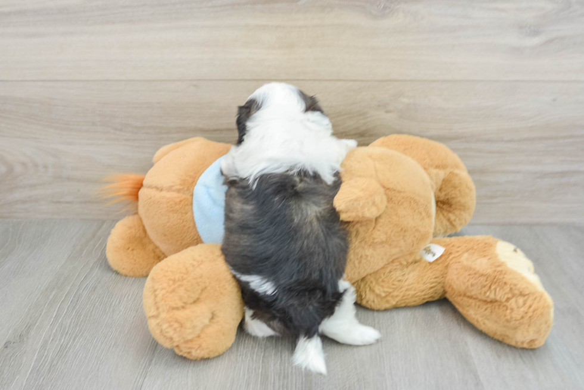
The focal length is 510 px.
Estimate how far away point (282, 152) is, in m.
0.50
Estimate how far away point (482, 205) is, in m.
0.73
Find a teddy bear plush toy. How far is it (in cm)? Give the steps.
Position in the image: (374, 221)
Opposite edges: (109, 239), (531, 264)
Apparent span = sqrt((531 - 109)^2 + (264 - 239)^2) = 423 px
Physical span: about 45.5 cm
Distance from the camera = focal length * physical span / apparent span = 510 * 45.5 / 423 = 54.9 cm
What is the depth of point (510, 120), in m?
0.66
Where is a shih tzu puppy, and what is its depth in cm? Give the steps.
Position in the image: (290, 223)
Opposite edges: (269, 85), (309, 368)
Apparent span = sqrt((309 - 269)^2 + (368 - 85)^2) = 286 px
Physical span: about 28.2 cm
Distance from the camera = focal length * physical span / apparent span = 510 * 28.2 / 286 = 50.3 cm
